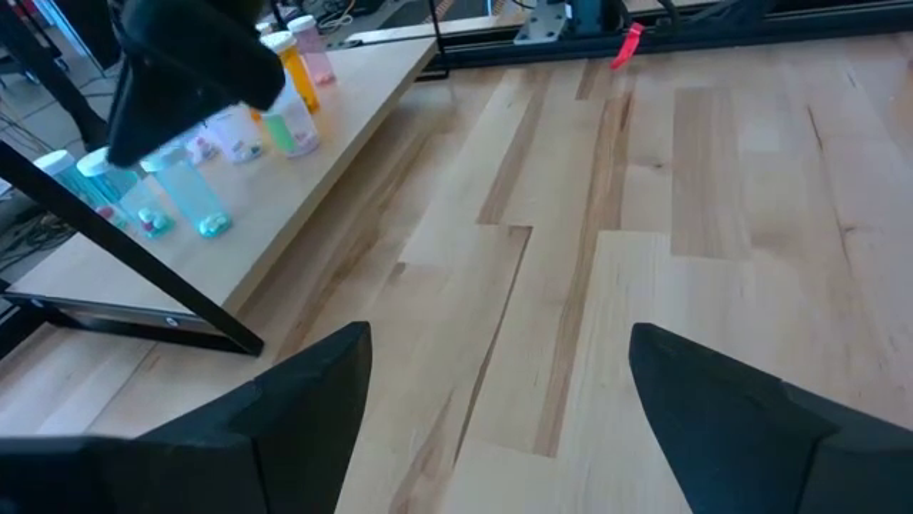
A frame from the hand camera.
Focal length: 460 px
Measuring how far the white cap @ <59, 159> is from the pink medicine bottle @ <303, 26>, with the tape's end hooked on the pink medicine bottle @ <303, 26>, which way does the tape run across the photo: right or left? left
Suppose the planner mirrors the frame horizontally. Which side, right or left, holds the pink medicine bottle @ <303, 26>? right
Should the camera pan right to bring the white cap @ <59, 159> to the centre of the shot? no
